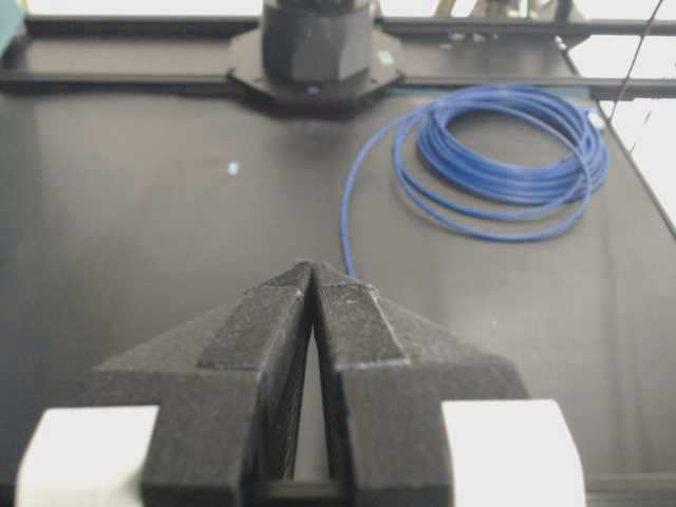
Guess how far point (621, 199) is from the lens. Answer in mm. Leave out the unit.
599

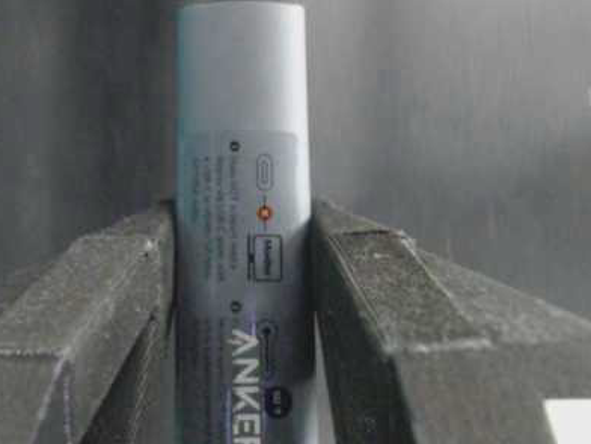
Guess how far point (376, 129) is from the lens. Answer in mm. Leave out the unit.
263

